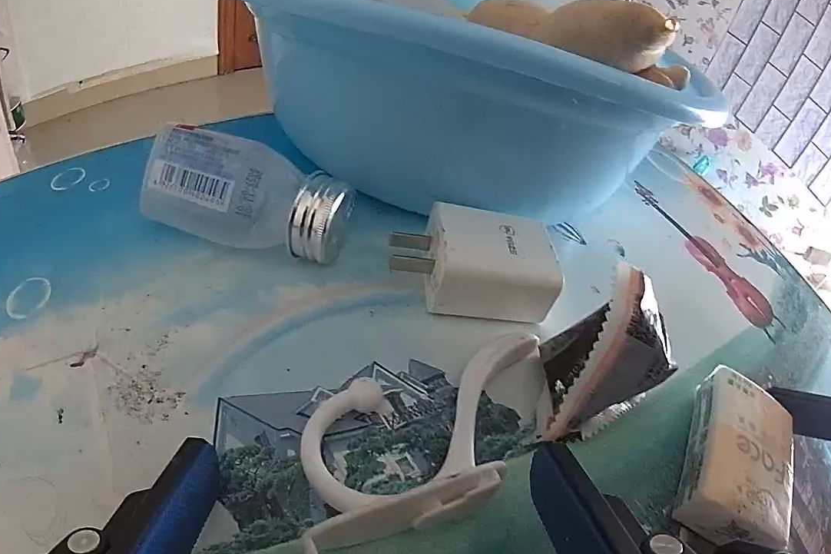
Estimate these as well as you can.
Operator: If I want to set a napkin beside the bottle @ x=240, y=193 on the side away from the tan plush toy, which side of the bottle @ x=240, y=193 is that in the image, right or left?
A) left
B) right
Robot: A
Operator: If you pull the tan plush toy toward the centre of the photo, on which side of it are you, right or left?
A) right
B) left
Robot: B
Operator: One statement says the bottle @ x=240, y=193 is right of the image centre; another says it is left. Which should be rejected, the first or the second?
A) the second
B) the first
Robot: B
Operator: From the camera's view, which of the two is not the leftmost: the crumpled snack wrapper or the white hook?
A) the crumpled snack wrapper
B) the white hook
Robot: A
